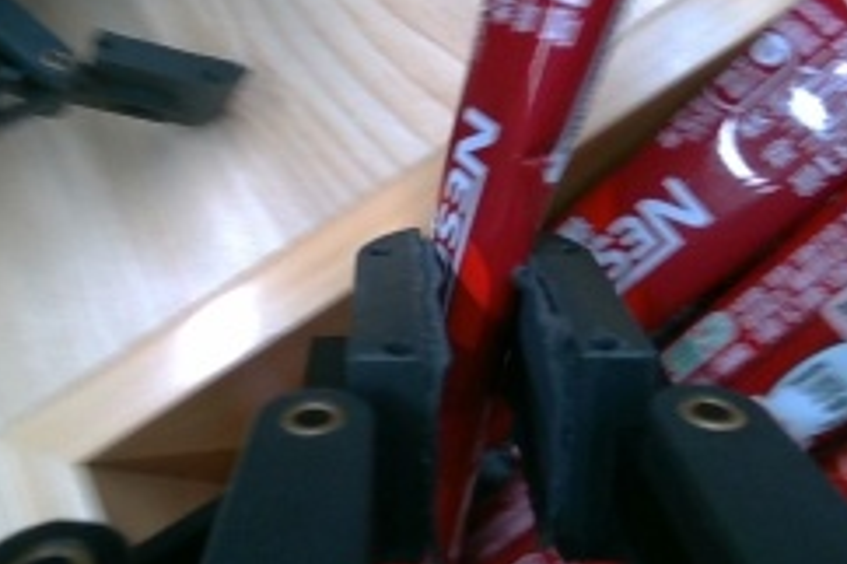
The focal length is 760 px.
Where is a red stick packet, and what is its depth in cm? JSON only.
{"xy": [824, 92], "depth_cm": 10.4}
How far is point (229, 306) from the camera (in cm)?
11.6
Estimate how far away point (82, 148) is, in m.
0.226
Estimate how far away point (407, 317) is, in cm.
8.0
